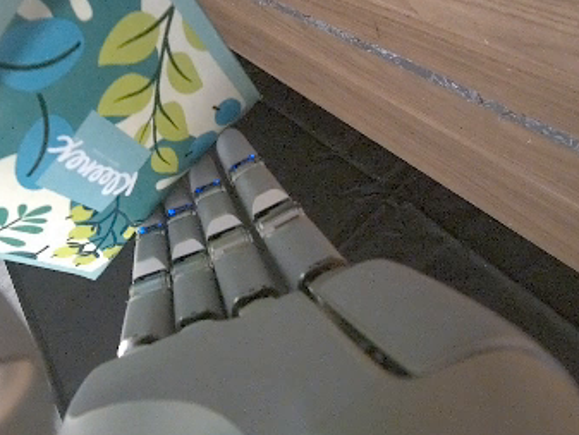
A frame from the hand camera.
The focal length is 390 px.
Q: How far away from the viewer does the surface at (79, 353) sit?
Options: 31.3 inches | 22.3 inches
A: 31.3 inches
Q: Tell me how far it is between the surface at (483, 162) and the surface at (79, 353).
Options: 64.2 inches | 32.4 inches
A: 32.4 inches
Q: Pick the nearer of the surface at (107, 312) and the surface at (416, 117).
Options: the surface at (416, 117) | the surface at (107, 312)
A: the surface at (416, 117)
Q: I want the one farther from the camera, the surface at (74, 361) or the surface at (361, 105).
Options: the surface at (361, 105) | the surface at (74, 361)
A: the surface at (74, 361)
Q: Compute the norm of the vector from the surface at (74, 361) to the surface at (107, 312).
Options: 9.9 inches | 5.5 inches | 18.1 inches | 3.0 inches
A: 5.5 inches
Q: Estimate the true distance between the surface at (468, 148) and the surface at (416, 117).
Options: 2.6 inches | 1.8 inches
A: 2.6 inches
Q: distance camera the surface at (468, 148)
Options: 9.6 inches | 20.4 inches | 4.5 inches
A: 20.4 inches
Q: Would you say the surface at (483, 162) lies more than 40 inches from where the camera is?
Options: No | Yes
A: No
